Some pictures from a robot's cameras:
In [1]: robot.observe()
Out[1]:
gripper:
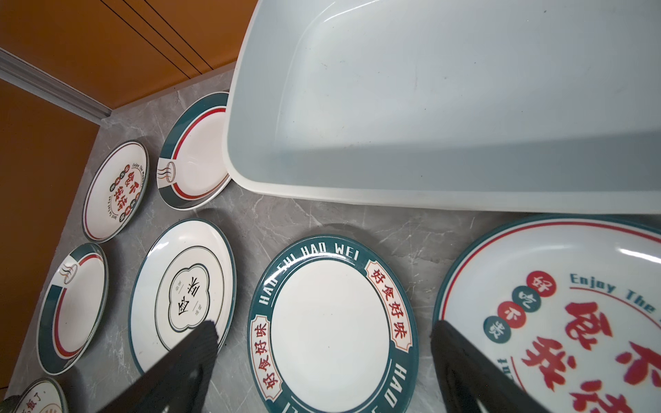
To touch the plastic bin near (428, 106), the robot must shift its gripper 12.4 cm to the right, 5.7 cm up and 21.7 cm forward.
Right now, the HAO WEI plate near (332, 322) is 16.3 cm from the gripper tips.
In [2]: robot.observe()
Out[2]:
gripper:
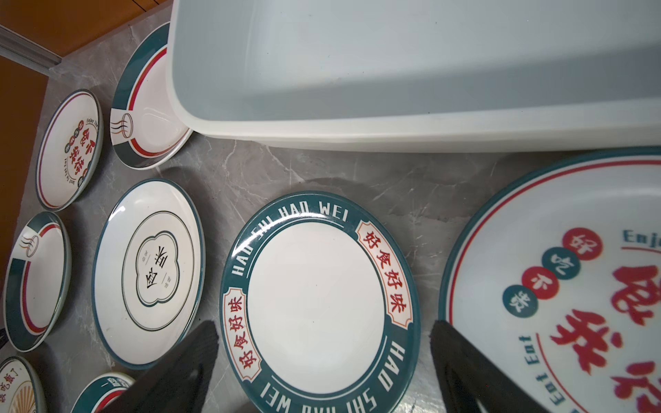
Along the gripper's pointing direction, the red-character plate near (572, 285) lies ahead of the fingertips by 4.0 cm.
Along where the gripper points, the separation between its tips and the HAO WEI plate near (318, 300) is 8.2 cm.
